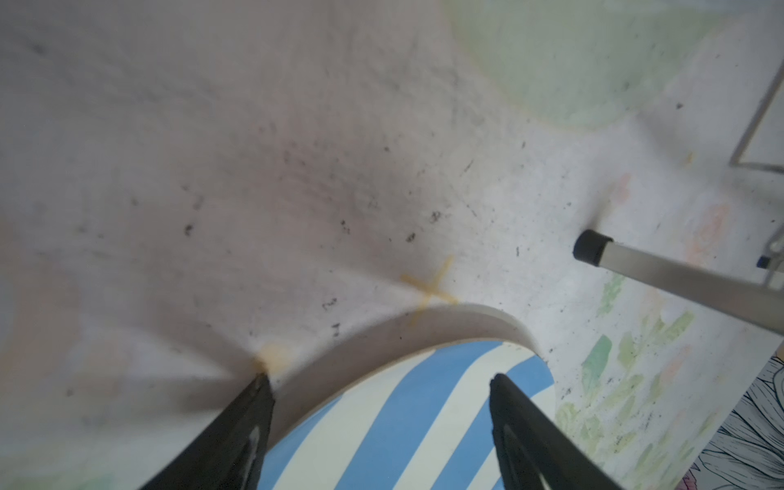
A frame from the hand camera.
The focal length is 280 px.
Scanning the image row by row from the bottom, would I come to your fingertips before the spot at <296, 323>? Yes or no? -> Yes.
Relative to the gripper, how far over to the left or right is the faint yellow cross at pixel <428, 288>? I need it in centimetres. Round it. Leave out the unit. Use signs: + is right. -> 2
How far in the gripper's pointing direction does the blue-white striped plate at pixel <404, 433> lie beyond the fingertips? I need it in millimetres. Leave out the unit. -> 14
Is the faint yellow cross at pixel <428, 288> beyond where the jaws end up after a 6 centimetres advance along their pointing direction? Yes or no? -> No.
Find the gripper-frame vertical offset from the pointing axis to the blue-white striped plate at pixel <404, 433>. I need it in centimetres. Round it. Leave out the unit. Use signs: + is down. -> 5
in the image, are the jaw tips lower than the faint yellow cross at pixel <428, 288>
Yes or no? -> Yes.
